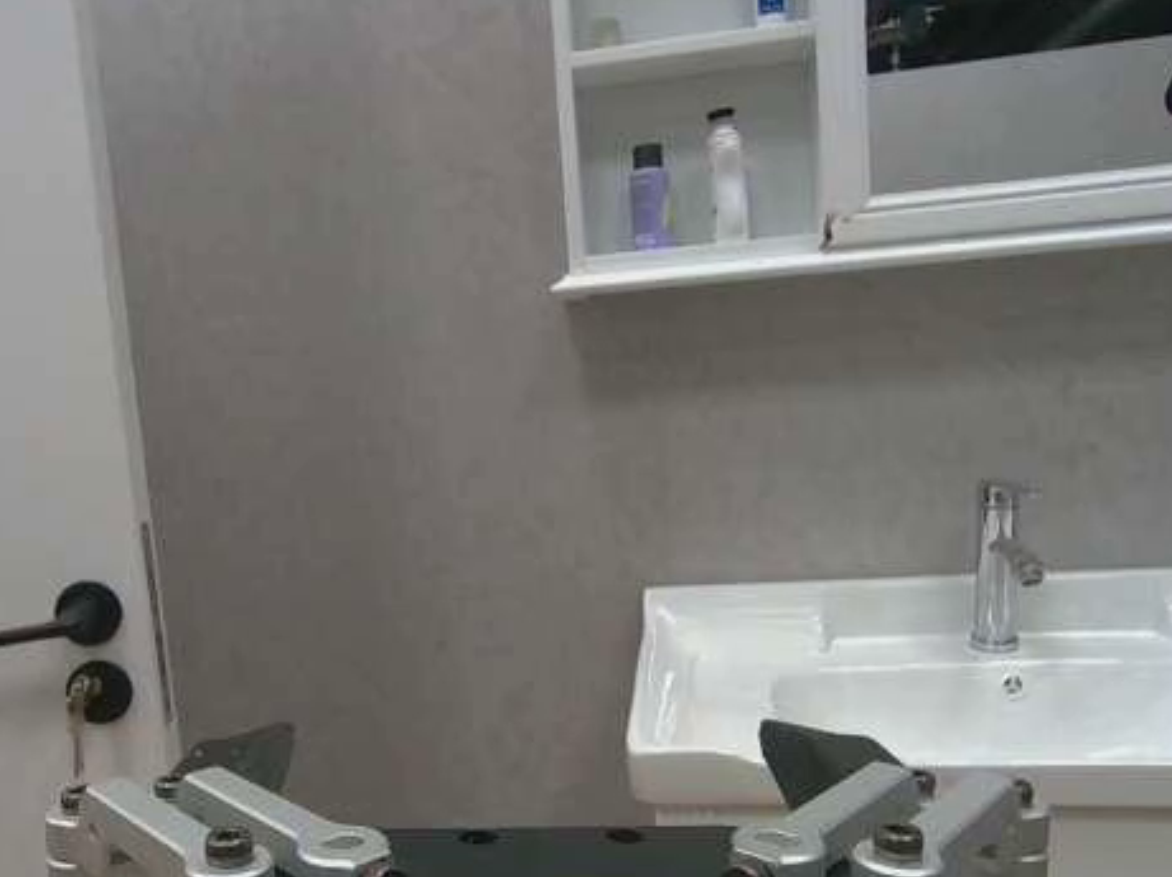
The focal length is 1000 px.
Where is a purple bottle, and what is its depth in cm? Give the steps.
Position in the image: (652, 181)
Endpoints: (647, 143), (653, 247)
Span in pixels = sqrt((653 - 647)**2 + (247 - 143)**2) = 104 px
Actual span ~ 11.8 cm
Distance from the camera = focal length * actual span / span in pixels = 1000 * 11.8 / 104 = 113.5 cm
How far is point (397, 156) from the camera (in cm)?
123.5
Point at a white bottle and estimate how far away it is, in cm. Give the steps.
Position in the image: (730, 194)
Endpoints: (722, 108), (733, 237)
Span in pixels = sqrt((733 - 722)**2 + (237 - 108)**2) = 129 px
Actual span ~ 14.3 cm
Distance from the camera = focal length * actual span / span in pixels = 1000 * 14.3 / 129 = 110.9 cm
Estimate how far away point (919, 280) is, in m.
1.12
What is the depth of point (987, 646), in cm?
111.8
